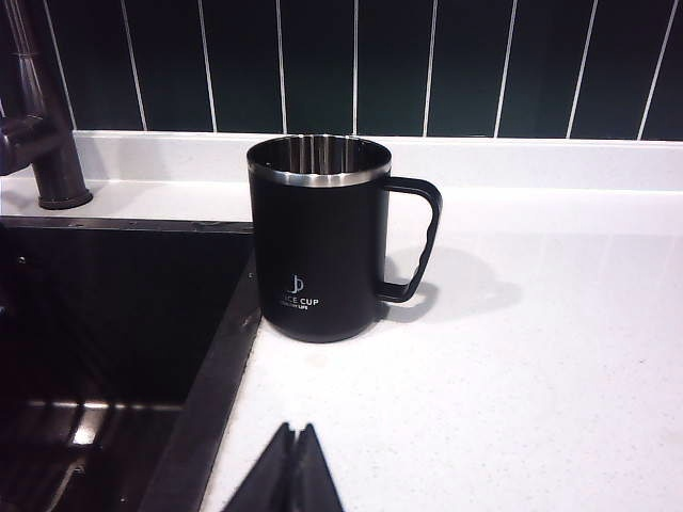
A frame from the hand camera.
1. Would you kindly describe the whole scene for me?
A black mug with a silver rim stands on a pale counter, right beside a dark sink. A dark faucet is at the upper left, and dark tiles with light grout lines cover the wall behind. The tips of a black gripper are visible at the bottom of the view.
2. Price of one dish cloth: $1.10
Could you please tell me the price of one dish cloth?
One dish cloth costs $1.10.
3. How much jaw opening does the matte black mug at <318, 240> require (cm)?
10.6 centimeters
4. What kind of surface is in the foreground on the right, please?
A white speckled countertop.
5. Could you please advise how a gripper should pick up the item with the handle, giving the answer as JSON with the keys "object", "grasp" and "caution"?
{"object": "mug", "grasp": "Close the fingers around the handle on the right side, or pinch the rim from above.", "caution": "Keep it upright in case it holds liquid, and move it away from the edge on its left."}
